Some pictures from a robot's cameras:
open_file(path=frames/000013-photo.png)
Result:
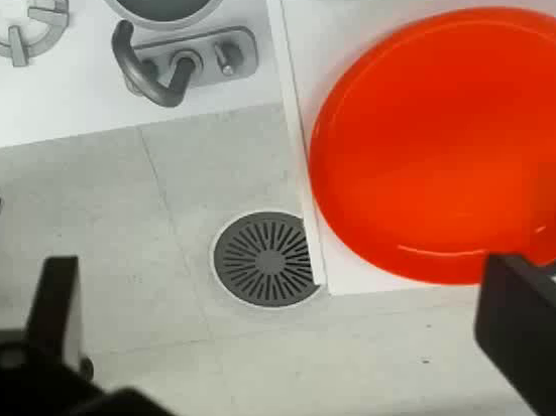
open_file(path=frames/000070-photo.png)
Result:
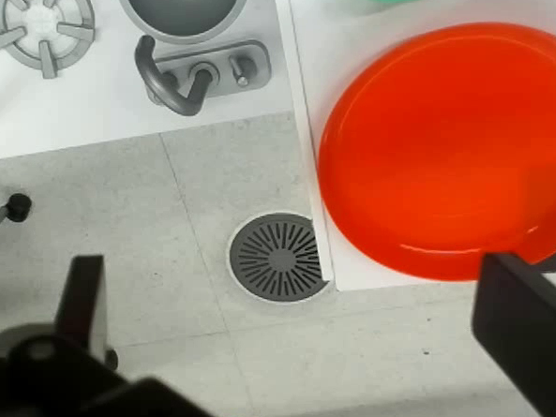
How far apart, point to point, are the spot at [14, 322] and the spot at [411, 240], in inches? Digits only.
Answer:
55.5
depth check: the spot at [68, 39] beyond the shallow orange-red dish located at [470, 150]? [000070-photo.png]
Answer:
Yes
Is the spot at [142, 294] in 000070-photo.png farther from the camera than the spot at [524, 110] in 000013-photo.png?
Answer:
Yes
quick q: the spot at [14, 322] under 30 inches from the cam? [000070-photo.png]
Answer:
No
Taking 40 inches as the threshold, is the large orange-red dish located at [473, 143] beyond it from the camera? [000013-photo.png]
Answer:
No
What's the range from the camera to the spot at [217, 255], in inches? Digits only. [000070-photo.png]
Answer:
61.1
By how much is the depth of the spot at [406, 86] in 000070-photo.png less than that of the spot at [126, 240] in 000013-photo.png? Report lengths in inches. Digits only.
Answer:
42.1
